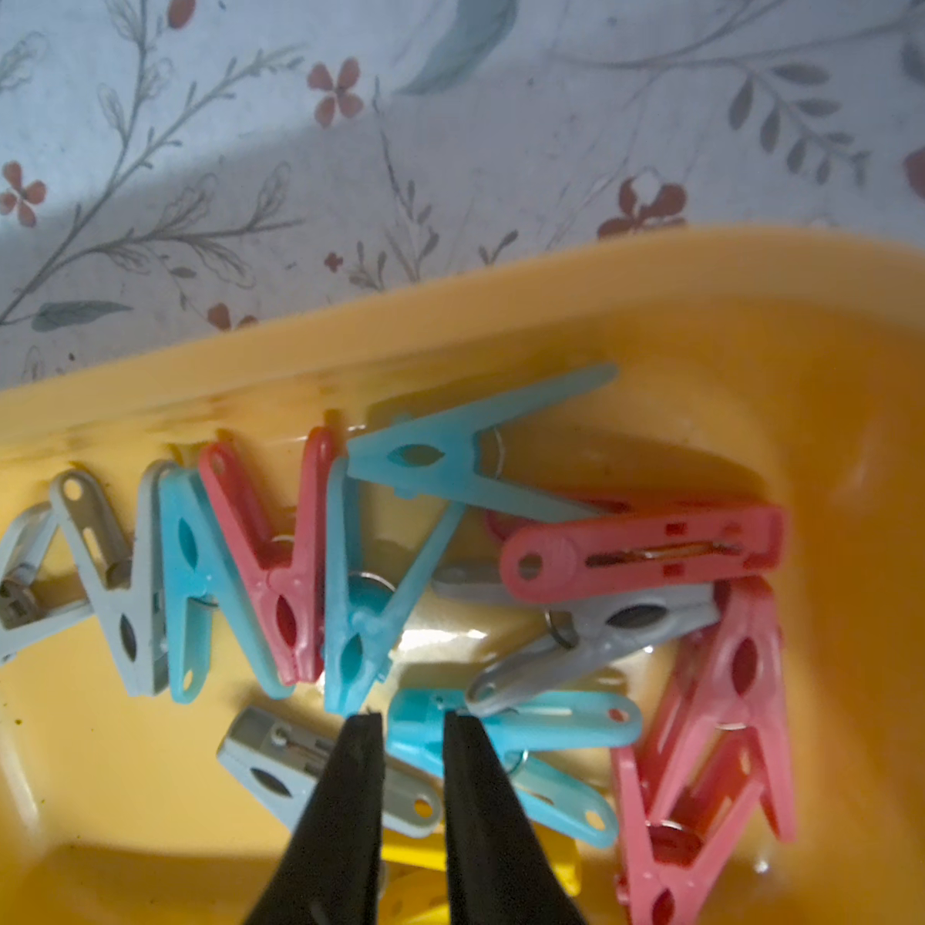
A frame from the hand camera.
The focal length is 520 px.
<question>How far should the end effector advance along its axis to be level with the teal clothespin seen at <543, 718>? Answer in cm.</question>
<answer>1.8cm</answer>
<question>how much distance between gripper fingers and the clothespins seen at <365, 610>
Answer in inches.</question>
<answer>1.2in</answer>
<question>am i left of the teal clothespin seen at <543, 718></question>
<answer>yes</answer>
